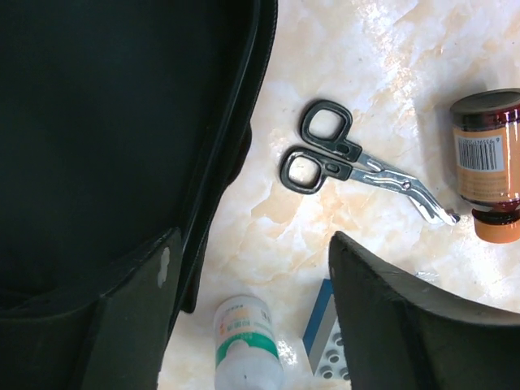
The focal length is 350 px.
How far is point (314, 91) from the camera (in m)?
0.223
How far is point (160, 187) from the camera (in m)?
0.232
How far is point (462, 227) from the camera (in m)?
0.273
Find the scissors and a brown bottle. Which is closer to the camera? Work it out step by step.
Scissors: pixel (381, 175), depth ≈ 24.6 cm
Brown bottle: pixel (493, 114), depth ≈ 19.8 cm
Compare the depths: 19.8 < 24.6
Closer to the camera: brown bottle
